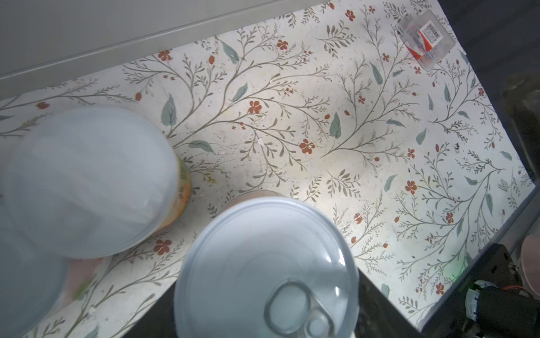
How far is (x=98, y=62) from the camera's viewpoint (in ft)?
0.569

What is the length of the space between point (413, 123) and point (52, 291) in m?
0.402

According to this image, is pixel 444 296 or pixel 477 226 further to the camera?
pixel 477 226

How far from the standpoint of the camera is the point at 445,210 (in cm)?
27.5

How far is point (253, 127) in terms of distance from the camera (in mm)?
216

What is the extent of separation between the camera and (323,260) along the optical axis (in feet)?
0.269

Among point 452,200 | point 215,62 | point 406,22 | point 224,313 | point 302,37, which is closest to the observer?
point 224,313

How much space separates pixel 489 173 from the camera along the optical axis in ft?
1.024

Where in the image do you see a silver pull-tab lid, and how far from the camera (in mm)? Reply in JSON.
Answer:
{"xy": [263, 263], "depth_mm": 77}

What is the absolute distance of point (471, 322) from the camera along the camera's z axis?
247 mm

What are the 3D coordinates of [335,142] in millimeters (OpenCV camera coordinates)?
(83, -31, 242)

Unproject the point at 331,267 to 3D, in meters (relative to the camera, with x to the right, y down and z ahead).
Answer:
(0.026, 0.040, 0.082)

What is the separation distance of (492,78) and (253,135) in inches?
19.51

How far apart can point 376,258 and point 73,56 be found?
0.361 meters

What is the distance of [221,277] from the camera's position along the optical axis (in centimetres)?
7.4

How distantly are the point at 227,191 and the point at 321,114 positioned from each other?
5.79 inches

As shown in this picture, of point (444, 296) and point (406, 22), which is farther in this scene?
point (406, 22)

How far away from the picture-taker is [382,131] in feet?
0.870
